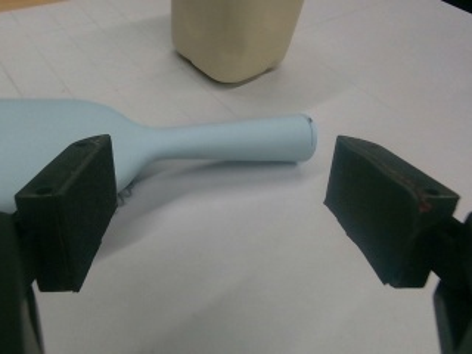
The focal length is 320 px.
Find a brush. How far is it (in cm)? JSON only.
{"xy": [42, 145], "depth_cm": 14.7}
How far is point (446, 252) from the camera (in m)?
0.073
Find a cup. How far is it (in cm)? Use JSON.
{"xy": [236, 34], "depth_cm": 21.6}
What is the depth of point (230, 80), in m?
0.249
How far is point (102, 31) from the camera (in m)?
0.291
